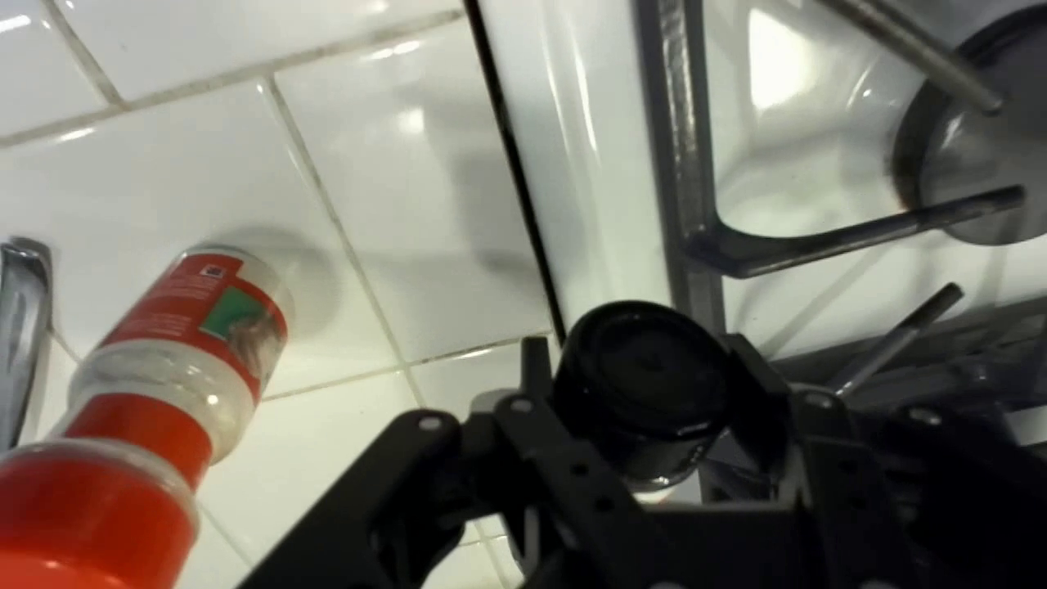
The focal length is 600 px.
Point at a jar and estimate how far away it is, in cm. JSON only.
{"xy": [646, 364], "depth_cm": 15.3}
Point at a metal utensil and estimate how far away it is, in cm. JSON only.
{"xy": [23, 327], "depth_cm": 20.5}
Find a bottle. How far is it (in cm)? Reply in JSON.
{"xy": [185, 327], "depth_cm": 16.1}
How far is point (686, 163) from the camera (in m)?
0.196
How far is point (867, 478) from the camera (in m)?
0.093
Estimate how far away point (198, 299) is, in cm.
17.1
